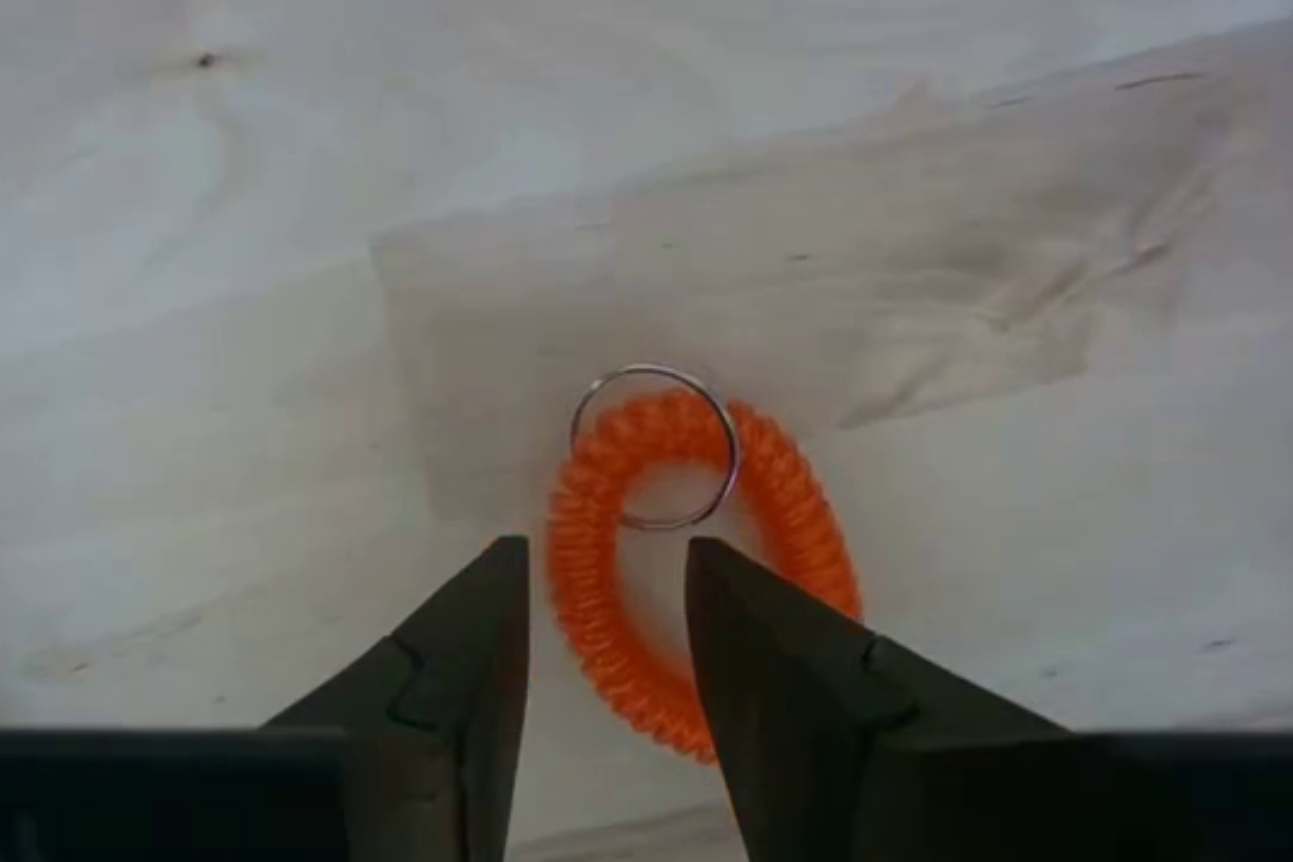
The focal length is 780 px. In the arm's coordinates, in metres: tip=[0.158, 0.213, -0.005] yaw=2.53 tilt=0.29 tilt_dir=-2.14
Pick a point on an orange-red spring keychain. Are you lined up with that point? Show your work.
Orange-red spring keychain: at (672, 424)
Spot straight below the gripper: (610, 565)
Offset right in the picture ~ 0.009 m
Offset up in the picture ~ 0.021 m
Picture right, in the arm's axes = (cos(yaw), sin(yaw)) = (cos(2.53), sin(2.53)) = (-0.819, 0.574)
Picture up, in the arm's axes = (-sin(yaw), cos(yaw)) = (-0.574, -0.819)
Move = offset right * picture right + offset up * picture up = 0.009 * (-0.819, 0.574) + 0.021 * (-0.574, -0.819) = (-0.019, -0.012) m
New position = tip + move = (0.158, 0.213) + (-0.019, -0.012) = (0.139, 0.201) m
Length of the move = sqrt((-0.019)**2 + (-0.012)**2) = 0.022 m
Lined up (within 0.02 m)? 0.022 >= 0.02, so no
